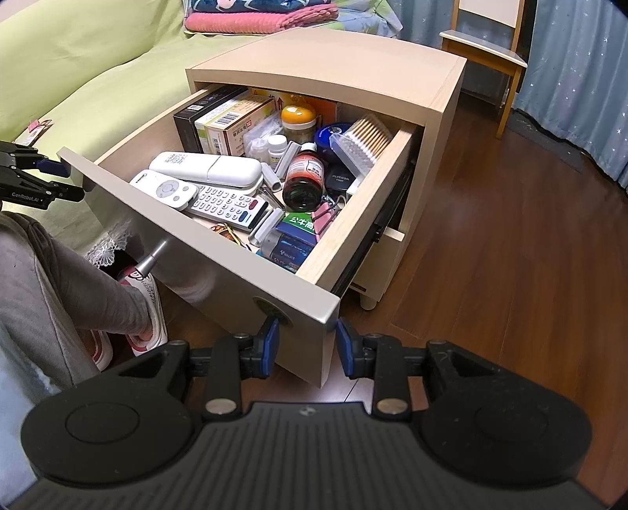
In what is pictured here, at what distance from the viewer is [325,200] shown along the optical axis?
33.4 centimetres

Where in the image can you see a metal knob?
(151, 259)

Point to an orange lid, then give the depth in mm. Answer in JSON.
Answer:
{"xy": [298, 122], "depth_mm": 353}

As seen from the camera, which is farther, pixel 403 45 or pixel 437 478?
pixel 403 45

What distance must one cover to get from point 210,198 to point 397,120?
245mm

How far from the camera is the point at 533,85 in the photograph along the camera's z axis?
3.607 ft

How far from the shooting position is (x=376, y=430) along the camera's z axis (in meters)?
0.049

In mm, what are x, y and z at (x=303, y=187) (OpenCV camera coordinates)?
(-4, -68, 312)

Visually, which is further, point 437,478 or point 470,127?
point 470,127

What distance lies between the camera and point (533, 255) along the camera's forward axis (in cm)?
73.5

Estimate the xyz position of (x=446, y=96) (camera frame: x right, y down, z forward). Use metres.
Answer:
(0.170, -0.187, 0.294)

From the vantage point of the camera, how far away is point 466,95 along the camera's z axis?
1.467 m

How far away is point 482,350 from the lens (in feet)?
1.901

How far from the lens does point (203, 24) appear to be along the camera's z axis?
0.826 metres

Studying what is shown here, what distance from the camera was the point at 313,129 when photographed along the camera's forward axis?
37.0 cm

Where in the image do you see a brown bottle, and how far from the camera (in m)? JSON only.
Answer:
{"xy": [304, 183], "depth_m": 0.309}

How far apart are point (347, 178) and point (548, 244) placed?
89.2cm

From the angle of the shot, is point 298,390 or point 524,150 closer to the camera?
point 298,390

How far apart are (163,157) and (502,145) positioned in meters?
1.413

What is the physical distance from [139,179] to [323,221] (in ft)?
0.835
